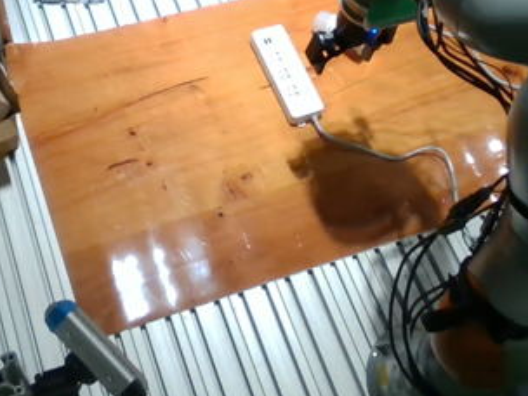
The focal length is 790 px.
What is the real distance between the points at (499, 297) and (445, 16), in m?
0.327
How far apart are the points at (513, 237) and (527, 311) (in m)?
0.091
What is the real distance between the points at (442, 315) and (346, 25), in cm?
46.6
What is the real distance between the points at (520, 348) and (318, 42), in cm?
54.8
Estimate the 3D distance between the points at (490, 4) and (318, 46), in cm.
42.9
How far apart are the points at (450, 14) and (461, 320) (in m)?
0.361
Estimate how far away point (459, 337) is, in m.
0.944
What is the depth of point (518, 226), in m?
0.854
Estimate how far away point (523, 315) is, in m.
0.890
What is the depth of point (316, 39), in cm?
123.8
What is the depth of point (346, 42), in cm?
124.9
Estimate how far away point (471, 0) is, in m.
0.843
